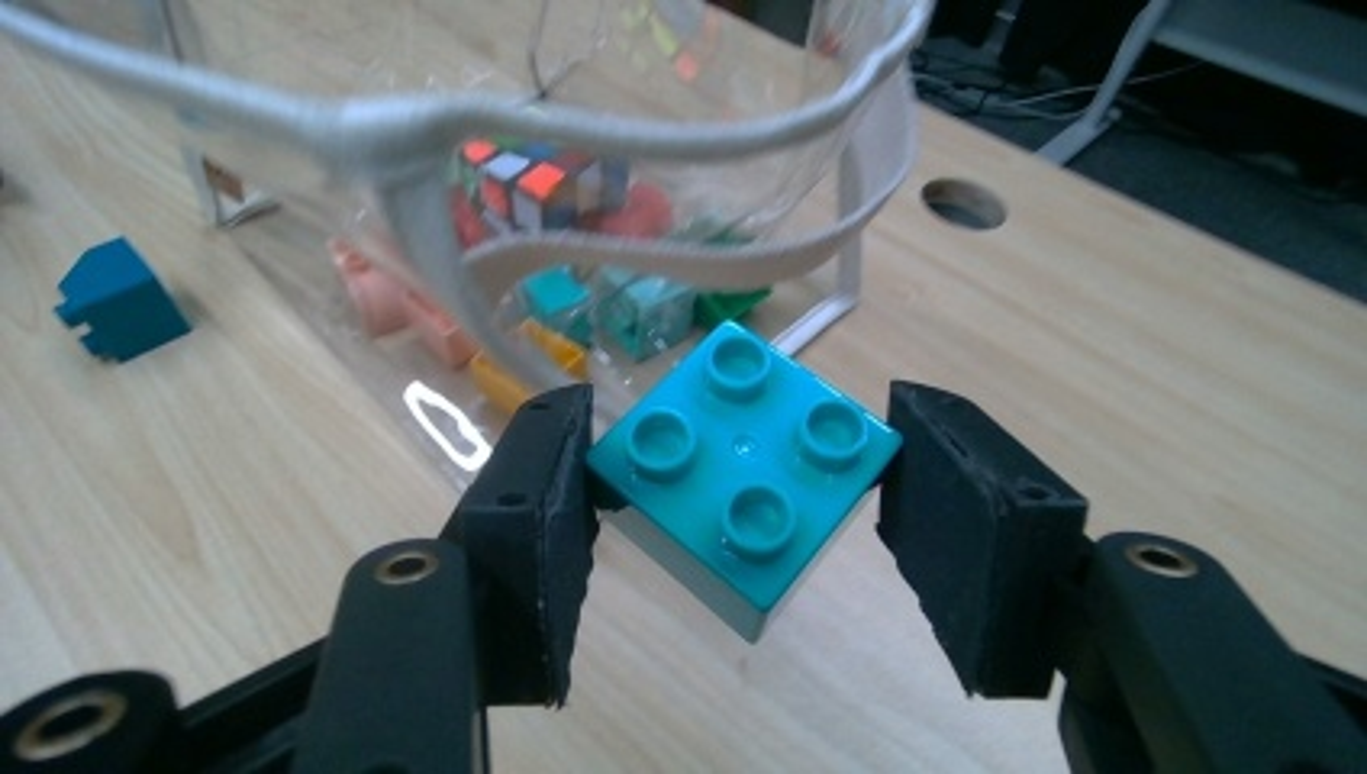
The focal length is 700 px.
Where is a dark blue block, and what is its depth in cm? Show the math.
Location: (117, 301)
Opposite edges: (88, 328), (157, 276)
Span in the image = sqrt((157 - 88)^2 + (328 - 276)^2) = 86 px
Physical span: about 3.1 cm
Depth = focal length * physical span / span in the image = 700 * 3.1 / 86 = 25.2 cm
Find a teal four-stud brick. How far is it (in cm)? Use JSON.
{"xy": [743, 453], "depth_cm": 9.1}
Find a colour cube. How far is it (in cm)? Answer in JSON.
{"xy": [540, 182], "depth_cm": 28.2}
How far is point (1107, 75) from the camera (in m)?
1.664
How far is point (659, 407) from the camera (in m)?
0.091
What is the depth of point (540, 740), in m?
0.207
